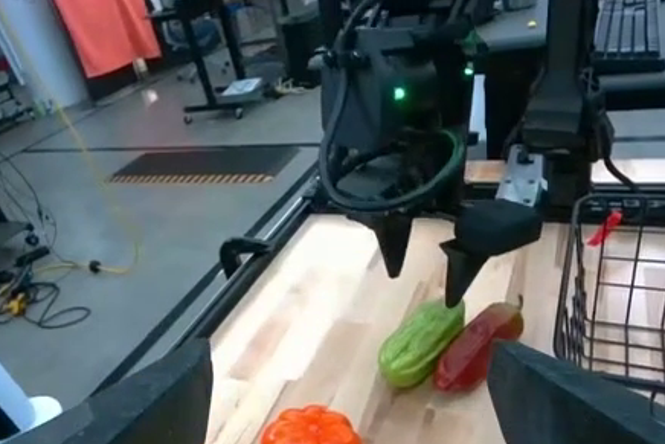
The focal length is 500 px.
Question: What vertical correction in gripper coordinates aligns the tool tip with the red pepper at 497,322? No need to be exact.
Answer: Move the gripper 15 cm down.

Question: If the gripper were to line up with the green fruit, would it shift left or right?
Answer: Right, I think.

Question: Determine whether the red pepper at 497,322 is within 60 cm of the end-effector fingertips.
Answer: yes

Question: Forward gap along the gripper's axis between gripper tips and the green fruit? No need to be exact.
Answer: About 30 cm.

